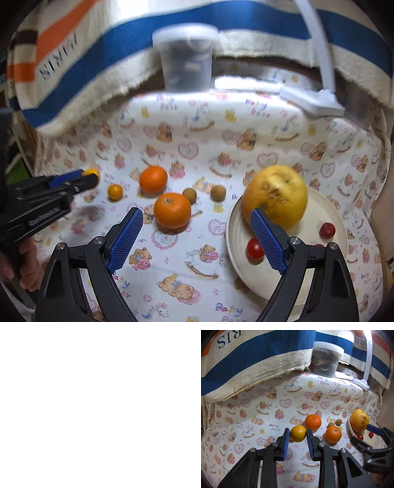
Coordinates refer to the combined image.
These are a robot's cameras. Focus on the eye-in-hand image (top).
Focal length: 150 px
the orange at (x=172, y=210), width approximately 4.8 centimetres
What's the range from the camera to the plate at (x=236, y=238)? approximately 17.0 centimetres
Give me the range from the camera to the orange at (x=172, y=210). approximately 17.7 centimetres
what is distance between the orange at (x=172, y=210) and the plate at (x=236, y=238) approximately 8.7 centimetres
